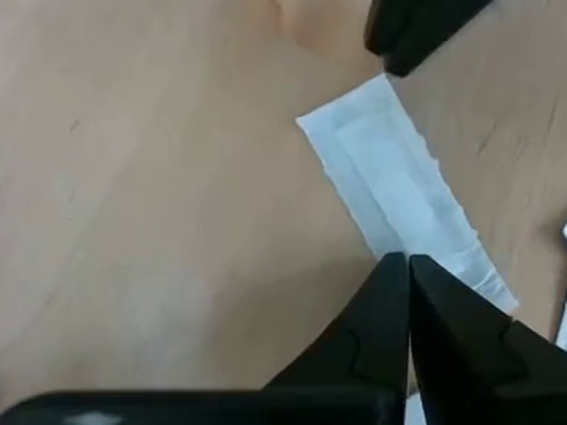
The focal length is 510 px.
Q: Estimate the camera's range to the spot at pixel column 343, row 125.
A: 11 cm
Q: In terms of distance from the camera, does the spot at pixel column 375, row 67 exceed the spot at pixel column 329, row 349? Reply YES or NO.
A: YES
Q: What distance is there between the spot at pixel column 343, row 125 and the spot at pixel column 523, row 135?
A: 4 cm
Q: Estimate how far from the lens the spot at pixel column 550, row 356 is.
A: 6 cm
Q: How far is the spot at pixel column 330, row 122 away from the spot at pixel column 375, row 67?
A: 2 cm
Q: The spot at pixel column 550, row 356 is how far from the spot at pixel column 555, row 272?
A: 5 cm
Q: From the camera, how far is the spot at pixel column 523, row 135?
A: 11 cm
